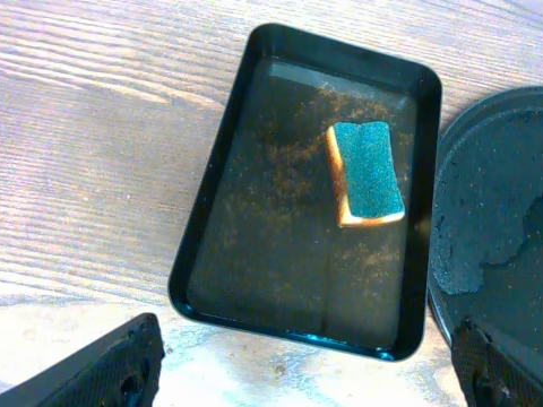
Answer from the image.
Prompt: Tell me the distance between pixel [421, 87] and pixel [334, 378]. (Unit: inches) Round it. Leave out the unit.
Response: 11

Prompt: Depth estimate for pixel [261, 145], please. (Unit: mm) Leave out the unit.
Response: 341

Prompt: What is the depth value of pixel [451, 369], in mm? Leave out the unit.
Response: 288

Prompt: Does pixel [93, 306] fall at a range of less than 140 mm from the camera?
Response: No.

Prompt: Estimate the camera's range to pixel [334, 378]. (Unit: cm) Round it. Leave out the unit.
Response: 28

